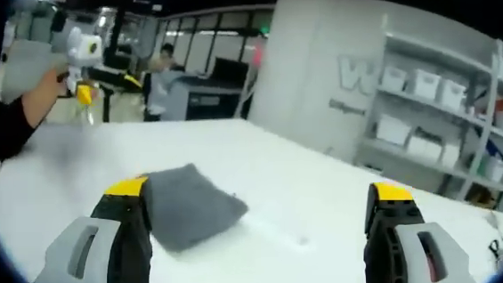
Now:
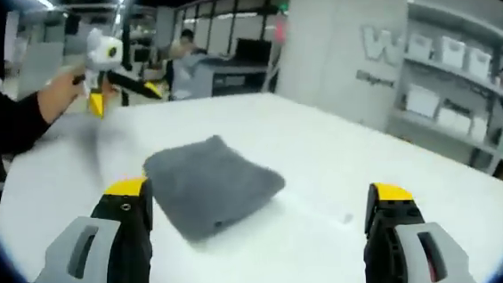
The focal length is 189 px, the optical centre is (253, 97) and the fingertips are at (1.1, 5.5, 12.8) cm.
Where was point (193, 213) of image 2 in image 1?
[171, 230]
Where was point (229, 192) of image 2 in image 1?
[201, 214]
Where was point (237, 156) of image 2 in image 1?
[208, 183]
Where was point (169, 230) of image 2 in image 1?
[153, 242]
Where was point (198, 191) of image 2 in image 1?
[174, 212]
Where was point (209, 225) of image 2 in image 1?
[185, 241]
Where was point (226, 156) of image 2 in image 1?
[199, 182]
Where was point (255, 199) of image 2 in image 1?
[223, 221]
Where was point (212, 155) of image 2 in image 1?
[187, 181]
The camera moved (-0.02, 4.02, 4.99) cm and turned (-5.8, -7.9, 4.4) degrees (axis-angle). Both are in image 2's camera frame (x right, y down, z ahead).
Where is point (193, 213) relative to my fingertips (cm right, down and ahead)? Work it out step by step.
Same point in image 1: (171, 230)
Lens distortion: too large to triangulate
Depth by eye ≈ 20.7 cm
Right of the camera ≈ -7.9 cm
Down from the camera ≈ 15.4 cm
Offset = (right, down, depth) − fingertips = (-7.9, 15.4, 20.7) − (1.1, 5.5, 12.8) = (-9.0, 9.9, 7.9) cm
Is that point where the fingertips would close? no
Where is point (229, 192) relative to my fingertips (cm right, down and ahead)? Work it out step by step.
Same point in image 1: (201, 214)
Lens distortion: too large to triangulate
Depth by eye ≈ 24.6 cm
Right of the camera ≈ -3.4 cm
Down from the camera ≈ 13.7 cm
Offset = (right, down, depth) − fingertips = (-3.4, 13.7, 24.6) − (1.1, 5.5, 12.8) = (-4.5, 8.2, 11.8) cm
Is that point where the fingertips would close? no
